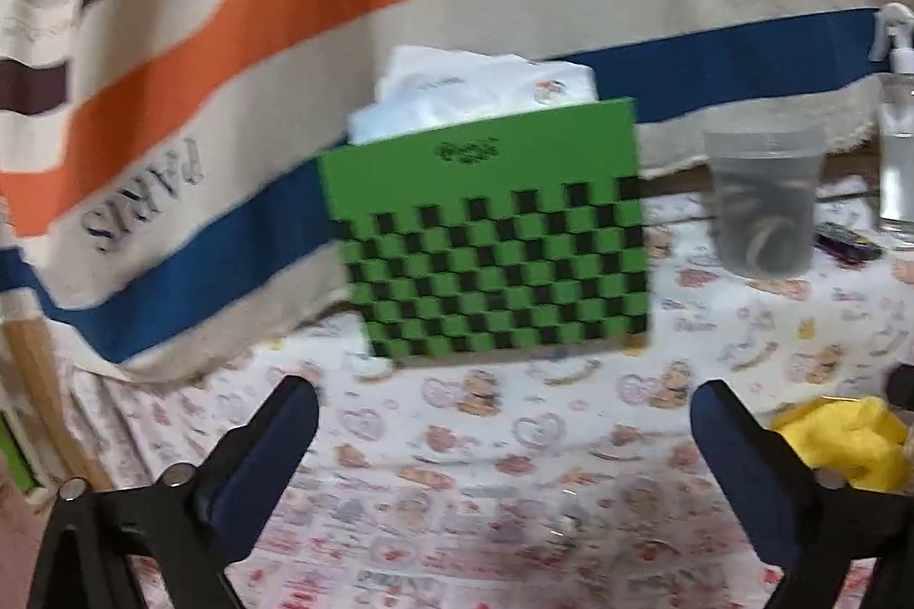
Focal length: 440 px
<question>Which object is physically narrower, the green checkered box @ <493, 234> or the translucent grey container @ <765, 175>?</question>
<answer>translucent grey container</answer>
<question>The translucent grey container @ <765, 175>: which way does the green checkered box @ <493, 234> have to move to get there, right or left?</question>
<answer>right</answer>
